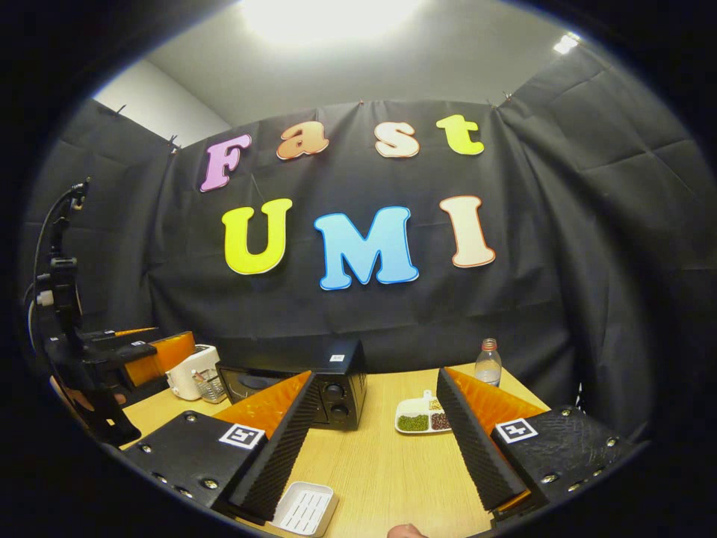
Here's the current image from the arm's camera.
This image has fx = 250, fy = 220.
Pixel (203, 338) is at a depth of 0.844 m.
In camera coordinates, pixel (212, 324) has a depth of 0.846 m.
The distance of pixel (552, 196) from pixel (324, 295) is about 0.967 m.
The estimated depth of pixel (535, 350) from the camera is 0.661 m.
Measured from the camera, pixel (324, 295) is 0.813 m away.
